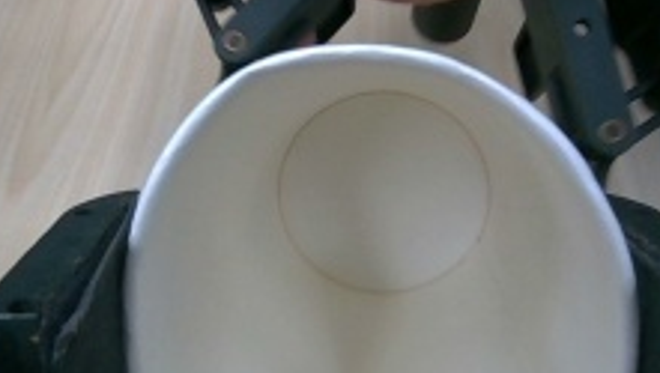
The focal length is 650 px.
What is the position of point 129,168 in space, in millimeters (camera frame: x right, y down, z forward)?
(-82, -7, 261)

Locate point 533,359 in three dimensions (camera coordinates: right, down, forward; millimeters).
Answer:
(29, 25, 93)

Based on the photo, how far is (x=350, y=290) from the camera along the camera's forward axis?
131 millimetres

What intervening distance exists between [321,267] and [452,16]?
0.133 m

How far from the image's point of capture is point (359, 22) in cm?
29.9

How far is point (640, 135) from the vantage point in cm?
14.0

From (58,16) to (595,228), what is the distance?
12.15 inches

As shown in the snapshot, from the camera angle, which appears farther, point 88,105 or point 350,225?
point 88,105

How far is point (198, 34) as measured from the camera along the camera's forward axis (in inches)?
11.95

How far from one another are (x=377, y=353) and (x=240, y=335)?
0.028 metres

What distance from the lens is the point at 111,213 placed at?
0.274ft

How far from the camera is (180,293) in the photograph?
9.0cm

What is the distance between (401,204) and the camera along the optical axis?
0.126 m

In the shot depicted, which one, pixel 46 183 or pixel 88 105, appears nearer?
pixel 46 183

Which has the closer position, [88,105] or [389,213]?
[389,213]

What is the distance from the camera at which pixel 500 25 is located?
28.9 centimetres

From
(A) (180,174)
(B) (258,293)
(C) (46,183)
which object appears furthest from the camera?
(C) (46,183)

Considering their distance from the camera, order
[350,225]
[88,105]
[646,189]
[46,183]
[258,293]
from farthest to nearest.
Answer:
[88,105], [46,183], [646,189], [350,225], [258,293]

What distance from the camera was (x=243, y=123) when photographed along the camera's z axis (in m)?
0.089

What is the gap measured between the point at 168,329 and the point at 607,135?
9.8 centimetres

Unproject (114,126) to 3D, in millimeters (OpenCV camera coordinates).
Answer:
(-92, -26, 275)

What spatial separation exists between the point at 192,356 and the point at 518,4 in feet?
0.835

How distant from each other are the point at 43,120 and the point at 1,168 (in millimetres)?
28
